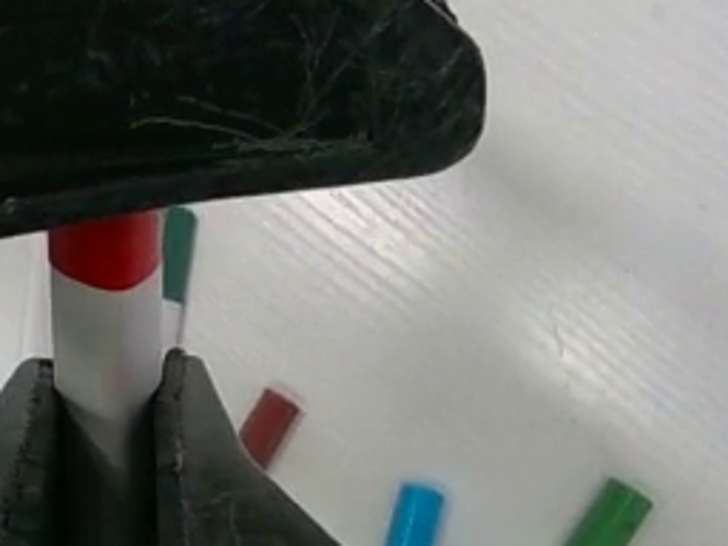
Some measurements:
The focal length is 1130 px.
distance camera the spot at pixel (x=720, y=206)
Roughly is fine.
The camera is 316 mm from the spot at pixel (x=720, y=206).
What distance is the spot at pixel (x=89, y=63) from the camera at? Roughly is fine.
Around 100 mm.
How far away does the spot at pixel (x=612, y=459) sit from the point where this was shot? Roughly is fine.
309 mm or so.
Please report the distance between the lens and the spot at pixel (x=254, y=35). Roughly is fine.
Maybe 103 mm.
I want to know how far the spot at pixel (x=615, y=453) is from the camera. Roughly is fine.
About 309 mm from the camera.
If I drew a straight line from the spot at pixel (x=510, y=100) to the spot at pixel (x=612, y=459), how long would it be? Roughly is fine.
Just about 104 mm.
